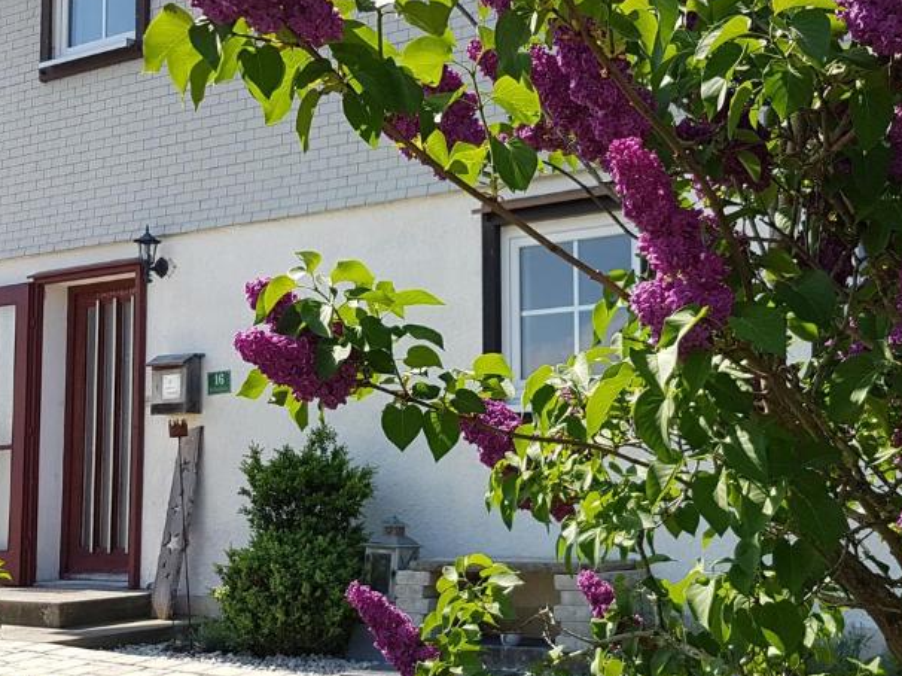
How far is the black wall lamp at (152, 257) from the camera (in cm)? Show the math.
Edge pixels: (147, 227), (163, 278)
True size ≈ 36.8 cm
Apparent size = sqrt((163 - 147)^2 + (278 - 227)^2) = 53 px
Focal length ≈ 1200 px
Depth = focal length * true size / apparent size = 1200 * 36.8 / 53 = 833.2 cm
